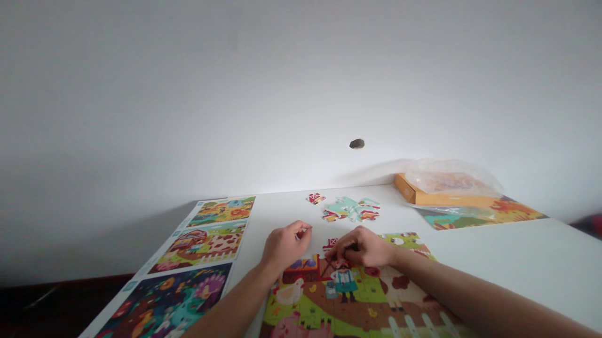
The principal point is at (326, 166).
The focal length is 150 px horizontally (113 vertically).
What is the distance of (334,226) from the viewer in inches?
14.56

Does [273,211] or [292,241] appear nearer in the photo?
[292,241]

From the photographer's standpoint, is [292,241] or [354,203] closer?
[292,241]

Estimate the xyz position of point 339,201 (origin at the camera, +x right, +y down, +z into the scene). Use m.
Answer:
(0.040, 0.143, 0.450)

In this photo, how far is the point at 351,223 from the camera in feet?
1.221

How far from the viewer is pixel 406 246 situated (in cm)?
31.2

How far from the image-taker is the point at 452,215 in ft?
1.243

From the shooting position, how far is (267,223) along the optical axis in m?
0.381

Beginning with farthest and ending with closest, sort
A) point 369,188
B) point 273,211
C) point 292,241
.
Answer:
point 369,188 > point 273,211 > point 292,241

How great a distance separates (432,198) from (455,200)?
6.7 centimetres

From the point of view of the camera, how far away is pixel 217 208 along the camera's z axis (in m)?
0.436

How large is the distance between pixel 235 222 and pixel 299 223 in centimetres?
19.9

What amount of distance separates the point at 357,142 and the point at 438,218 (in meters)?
0.338

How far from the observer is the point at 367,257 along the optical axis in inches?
9.69

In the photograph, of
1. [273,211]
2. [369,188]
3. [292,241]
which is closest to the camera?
[292,241]

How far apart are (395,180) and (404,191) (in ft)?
0.204

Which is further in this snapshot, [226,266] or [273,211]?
[273,211]

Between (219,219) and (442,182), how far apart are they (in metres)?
0.589

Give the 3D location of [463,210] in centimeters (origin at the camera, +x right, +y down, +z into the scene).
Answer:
(36.8, 15.8, 39.3)

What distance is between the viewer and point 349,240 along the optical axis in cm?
27.5

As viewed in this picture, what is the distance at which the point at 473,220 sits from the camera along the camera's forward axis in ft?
1.213

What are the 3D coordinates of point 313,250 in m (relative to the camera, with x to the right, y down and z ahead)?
(-0.028, 0.235, 0.308)

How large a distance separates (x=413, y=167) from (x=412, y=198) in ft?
0.391
